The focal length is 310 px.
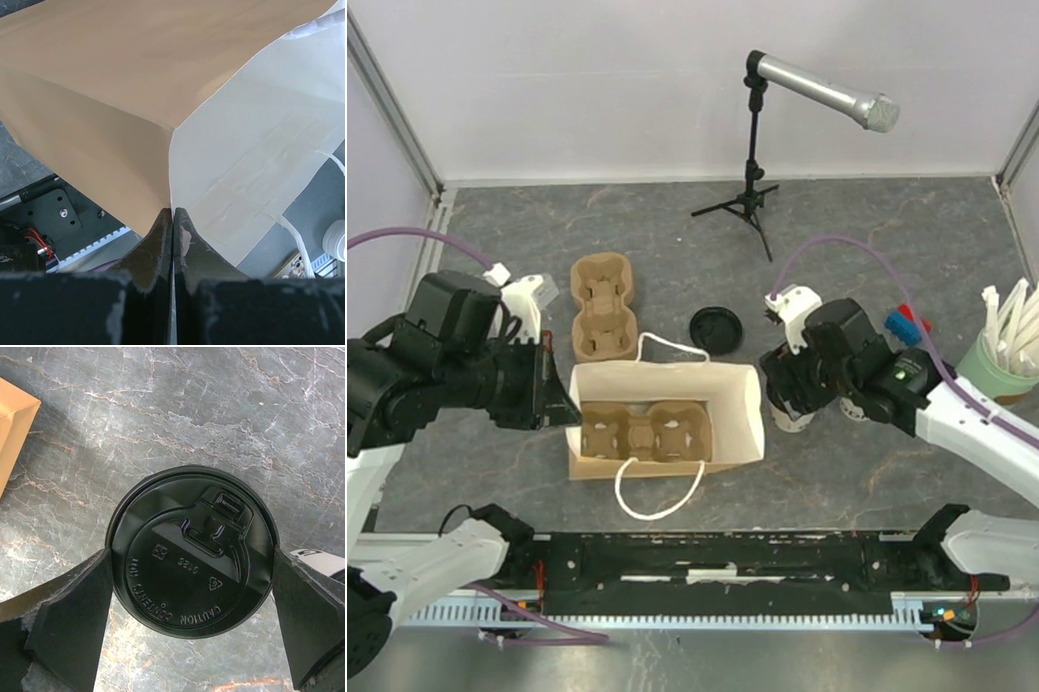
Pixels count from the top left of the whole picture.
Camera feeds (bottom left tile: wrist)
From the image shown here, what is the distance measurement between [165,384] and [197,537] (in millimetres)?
161

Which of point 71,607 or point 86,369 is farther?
point 86,369

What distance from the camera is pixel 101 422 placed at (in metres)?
0.261

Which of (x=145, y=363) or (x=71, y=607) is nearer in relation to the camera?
(x=71, y=607)

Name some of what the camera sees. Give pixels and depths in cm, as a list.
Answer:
- lidded coffee cup (192, 541): 14.7 cm
- table (325, 419): 25.3 cm

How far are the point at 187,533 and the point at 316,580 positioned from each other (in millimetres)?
64

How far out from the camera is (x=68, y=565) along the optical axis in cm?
27.8

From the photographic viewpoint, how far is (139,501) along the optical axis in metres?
0.146

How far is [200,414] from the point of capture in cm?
25.7

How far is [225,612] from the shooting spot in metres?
0.148

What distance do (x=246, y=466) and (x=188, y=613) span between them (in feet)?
0.507

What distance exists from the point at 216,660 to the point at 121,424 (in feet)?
0.746

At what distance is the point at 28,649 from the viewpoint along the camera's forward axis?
7.3cm

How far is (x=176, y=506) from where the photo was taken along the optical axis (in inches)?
5.77

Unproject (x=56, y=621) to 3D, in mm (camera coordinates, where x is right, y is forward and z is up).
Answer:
(-32, 88, -28)

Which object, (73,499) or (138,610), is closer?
(138,610)

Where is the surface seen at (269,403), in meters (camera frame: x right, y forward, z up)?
(0.081, 0.253, 0.096)

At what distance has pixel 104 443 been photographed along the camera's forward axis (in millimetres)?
263
